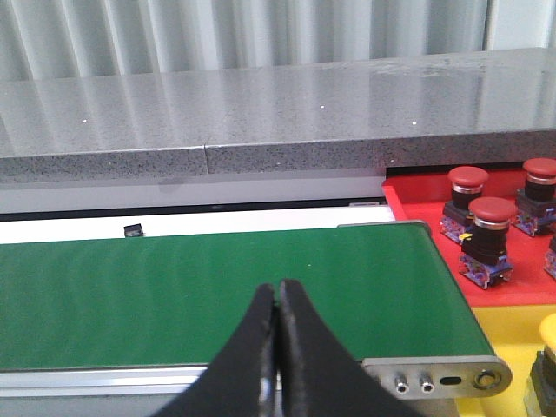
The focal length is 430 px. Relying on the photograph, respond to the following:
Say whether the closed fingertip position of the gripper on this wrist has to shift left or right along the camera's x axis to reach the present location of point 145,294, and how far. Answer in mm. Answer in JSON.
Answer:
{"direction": "left", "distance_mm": 98}

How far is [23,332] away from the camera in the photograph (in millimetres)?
288

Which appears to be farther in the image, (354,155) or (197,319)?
(354,155)

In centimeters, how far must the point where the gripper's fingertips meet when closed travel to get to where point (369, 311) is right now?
18.0

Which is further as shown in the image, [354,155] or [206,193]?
[206,193]

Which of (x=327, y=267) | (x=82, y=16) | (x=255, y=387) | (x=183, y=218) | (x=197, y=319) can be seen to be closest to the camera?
(x=255, y=387)

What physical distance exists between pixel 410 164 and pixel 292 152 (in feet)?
0.48

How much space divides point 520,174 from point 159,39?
31.41 inches

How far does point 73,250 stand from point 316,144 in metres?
0.29

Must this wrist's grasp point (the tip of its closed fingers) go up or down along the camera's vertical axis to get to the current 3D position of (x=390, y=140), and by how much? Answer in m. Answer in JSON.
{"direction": "up", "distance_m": 0.101}

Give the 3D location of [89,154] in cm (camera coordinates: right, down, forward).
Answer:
(-23.6, -5.6, 54.7)

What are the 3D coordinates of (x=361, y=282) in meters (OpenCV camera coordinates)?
(0.062, 0.061, 0.309)

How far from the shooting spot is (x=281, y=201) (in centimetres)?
58.6

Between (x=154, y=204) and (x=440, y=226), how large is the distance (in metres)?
0.37

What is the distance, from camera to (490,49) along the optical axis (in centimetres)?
97.9

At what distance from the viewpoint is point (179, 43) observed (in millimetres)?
997

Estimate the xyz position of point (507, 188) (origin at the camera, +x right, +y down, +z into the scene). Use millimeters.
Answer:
(290, -12, 538)

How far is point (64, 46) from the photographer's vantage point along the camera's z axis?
1012 mm

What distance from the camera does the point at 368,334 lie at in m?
0.26

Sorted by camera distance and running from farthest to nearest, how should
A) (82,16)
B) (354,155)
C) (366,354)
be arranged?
(82,16), (354,155), (366,354)

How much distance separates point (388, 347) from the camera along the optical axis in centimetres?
25.3

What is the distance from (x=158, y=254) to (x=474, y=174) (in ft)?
1.05

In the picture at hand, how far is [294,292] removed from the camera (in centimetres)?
10.5

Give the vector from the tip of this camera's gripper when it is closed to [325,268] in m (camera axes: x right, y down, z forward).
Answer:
(0.035, 0.021, 0.210)

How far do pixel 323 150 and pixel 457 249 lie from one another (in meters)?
0.19

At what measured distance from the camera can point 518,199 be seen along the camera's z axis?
474 mm
